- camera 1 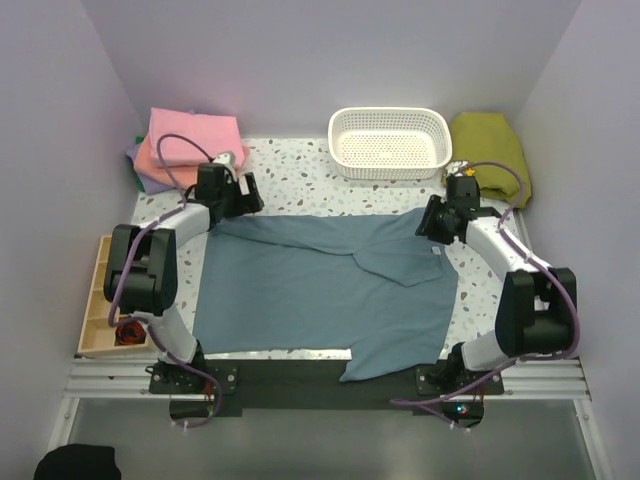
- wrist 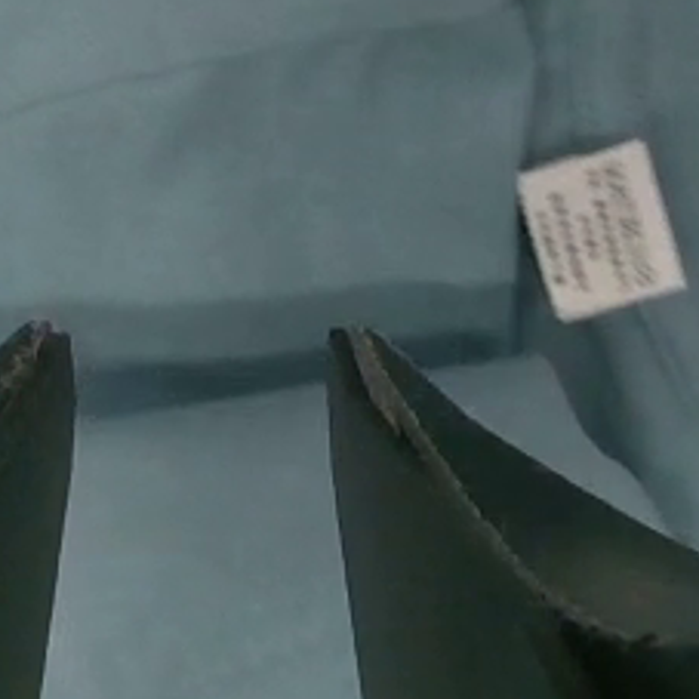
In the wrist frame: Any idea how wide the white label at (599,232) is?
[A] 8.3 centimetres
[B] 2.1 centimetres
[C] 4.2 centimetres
[B]

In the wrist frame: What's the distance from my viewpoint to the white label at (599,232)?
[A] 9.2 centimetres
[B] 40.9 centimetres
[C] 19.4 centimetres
[C]

